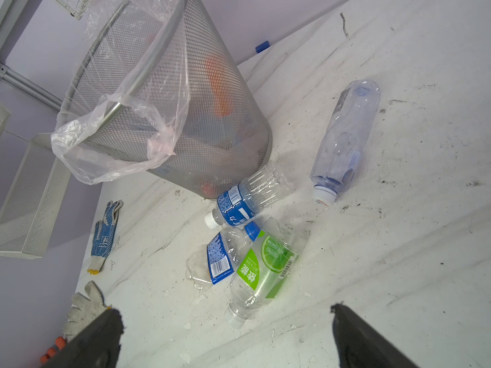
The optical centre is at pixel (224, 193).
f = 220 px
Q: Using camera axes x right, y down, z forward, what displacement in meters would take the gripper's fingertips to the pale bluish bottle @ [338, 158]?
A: (0.166, -0.094, 0.224)
